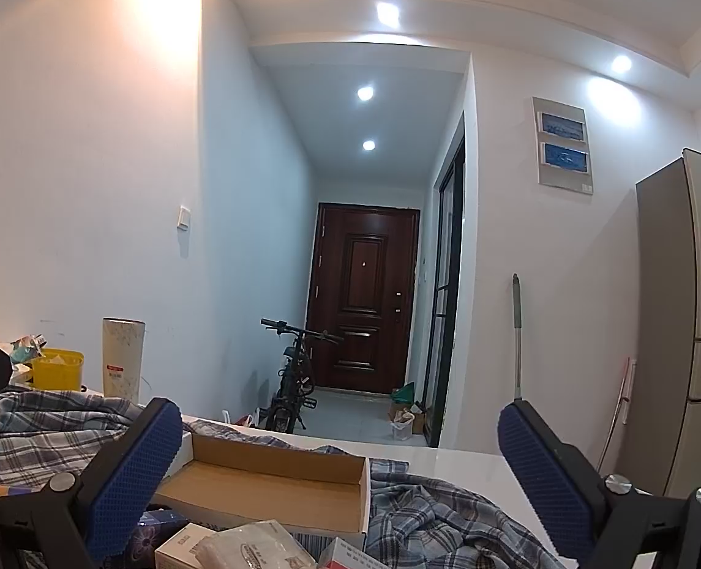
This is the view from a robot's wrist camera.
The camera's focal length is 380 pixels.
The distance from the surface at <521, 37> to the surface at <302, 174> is 240.4 centimetres.
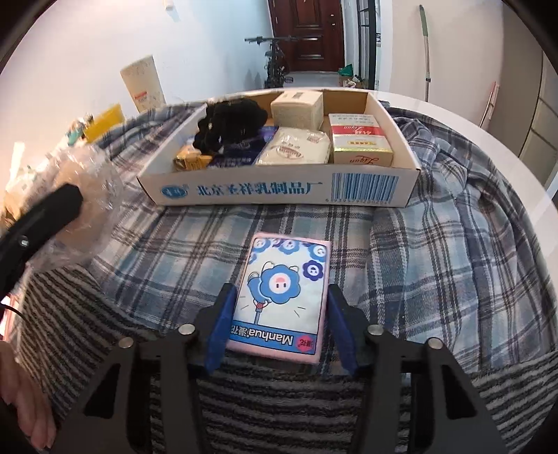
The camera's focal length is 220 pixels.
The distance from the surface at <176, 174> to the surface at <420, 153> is 22.4 centimetres.
